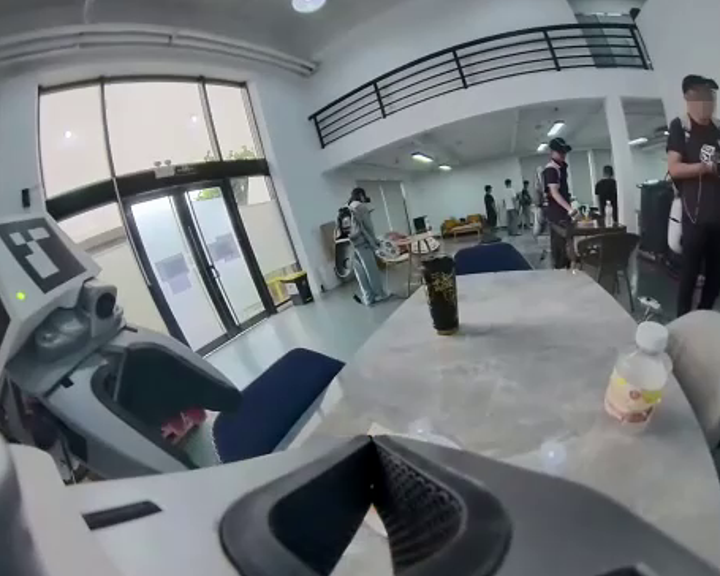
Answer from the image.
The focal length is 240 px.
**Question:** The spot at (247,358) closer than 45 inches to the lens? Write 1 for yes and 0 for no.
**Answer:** 0

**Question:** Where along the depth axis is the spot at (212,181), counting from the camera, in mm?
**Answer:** about 3352 millimetres

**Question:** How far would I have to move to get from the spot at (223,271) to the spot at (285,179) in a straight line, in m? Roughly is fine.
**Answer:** about 1.92 metres

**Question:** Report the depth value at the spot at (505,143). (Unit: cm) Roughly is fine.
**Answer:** about 432 centimetres

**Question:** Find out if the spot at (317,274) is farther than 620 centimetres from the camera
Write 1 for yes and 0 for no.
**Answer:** 0

